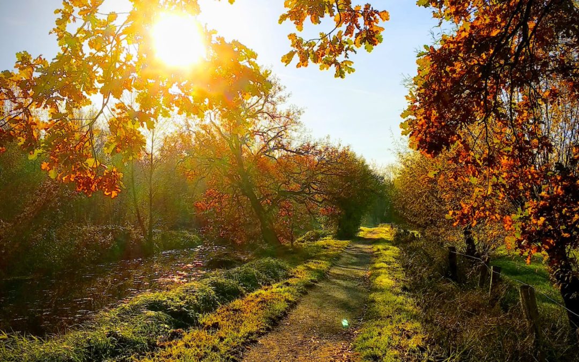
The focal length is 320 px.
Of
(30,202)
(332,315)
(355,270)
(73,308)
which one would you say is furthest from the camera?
(30,202)

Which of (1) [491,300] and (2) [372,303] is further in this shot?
(2) [372,303]

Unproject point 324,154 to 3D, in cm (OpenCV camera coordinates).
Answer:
(249, -193, 2316)

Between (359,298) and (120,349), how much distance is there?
7.28 m

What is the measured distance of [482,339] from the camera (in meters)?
5.73

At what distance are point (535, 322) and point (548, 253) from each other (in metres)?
1.68

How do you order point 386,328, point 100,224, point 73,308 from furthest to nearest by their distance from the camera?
point 100,224
point 73,308
point 386,328

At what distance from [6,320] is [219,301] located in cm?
688

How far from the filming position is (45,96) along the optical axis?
145 inches

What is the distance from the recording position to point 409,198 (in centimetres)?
1928

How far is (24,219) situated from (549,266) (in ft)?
84.1

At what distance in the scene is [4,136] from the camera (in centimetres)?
402

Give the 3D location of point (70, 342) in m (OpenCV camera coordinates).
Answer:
(-4.30, 3.17, 6.33)

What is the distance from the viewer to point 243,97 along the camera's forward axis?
4.22m

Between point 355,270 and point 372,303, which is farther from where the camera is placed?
point 355,270

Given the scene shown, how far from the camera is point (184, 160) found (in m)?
21.7

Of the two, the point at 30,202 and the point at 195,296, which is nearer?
the point at 195,296

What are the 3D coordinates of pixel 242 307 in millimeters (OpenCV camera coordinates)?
(-1340, 3615, 9203)

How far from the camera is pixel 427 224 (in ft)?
63.6

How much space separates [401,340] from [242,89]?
6.15 metres

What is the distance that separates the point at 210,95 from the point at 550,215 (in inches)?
205

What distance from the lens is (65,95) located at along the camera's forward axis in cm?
377

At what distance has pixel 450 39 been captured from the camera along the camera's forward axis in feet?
14.9
